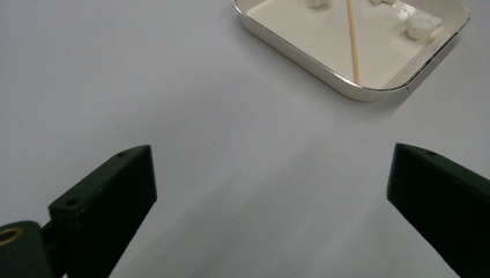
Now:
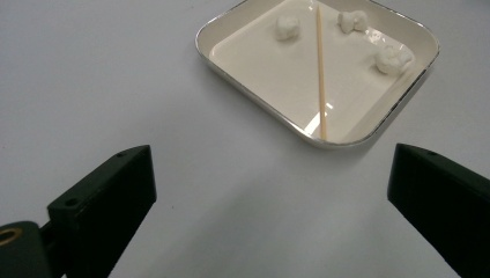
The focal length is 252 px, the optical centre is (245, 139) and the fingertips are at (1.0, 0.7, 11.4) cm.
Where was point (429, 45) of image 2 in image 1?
[459, 12]
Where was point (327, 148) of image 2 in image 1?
[360, 99]
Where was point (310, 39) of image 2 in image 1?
[340, 8]
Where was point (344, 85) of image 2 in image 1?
[376, 47]
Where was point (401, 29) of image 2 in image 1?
[430, 1]
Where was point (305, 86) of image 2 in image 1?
[338, 46]
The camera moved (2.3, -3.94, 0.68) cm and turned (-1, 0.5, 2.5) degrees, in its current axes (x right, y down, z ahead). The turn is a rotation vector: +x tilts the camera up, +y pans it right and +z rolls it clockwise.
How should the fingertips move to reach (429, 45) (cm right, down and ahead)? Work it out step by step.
In image 1: (459, 12)
Lens distortion: small
With the camera's turn undone = (459, 12) rotated by (1, -0.5, -2.5) degrees = (451, -2)
Parallax in y = -2 - 45 = -47 px
Pixels from centre = -2 - 139 = -141 px
Depth = (focal length * move down - pixels from centre * move ahead) / parallax = (252 * (-3.94) - (-141) * 0.68) / (-47) = (-992.88 - (-95.88)) / (-47) = -897 / (-47) = 19.1 cm
Right of the camera: about 14.1 cm
Down from the camera: about -7.2 cm
From the fingertips = (right, down, depth) - fingertips = (14.1, -7.2, 19.1) - (1.0, 0.7, 11.4) = (13.1, -7.9, 7.7) cm
Is that point where the fingertips would close? no
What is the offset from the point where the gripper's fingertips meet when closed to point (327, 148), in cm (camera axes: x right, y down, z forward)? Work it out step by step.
In image 1: (360, 99)
Lens distortion: small
With the camera's turn undone = (360, 99) rotated by (1, -0.5, -2.5) degrees = (356, 90)
Parallax in y = 90 - 148 = -58 px
Pixels from centre = 90 - 139 = -49 px
Depth = (focal length * move down - pixels from centre * move ahead) / parallax = (252 * (-3.94) - (-49) * 0.68) / (-58) = (-992.88 - (-33.32)) / (-58) = -959.56 / (-58) = 16.5 cm
Right of the camera = (x - centre x) * depth / focal length = (327 - 245) * 16.5 / 252 = 5.4 cm
Down from the camera = (y - centre y) * depth / focal length = (148 - 139) * 16.5 / 252 = 0.6 cm
From the fingertips = (right, down, depth) - fingertips = (5.4, 0.6, 16.5) - (1.0, 0.7, 11.4) = (4.4, -0.1, 5.1) cm
Is that point where the fingertips would close? no
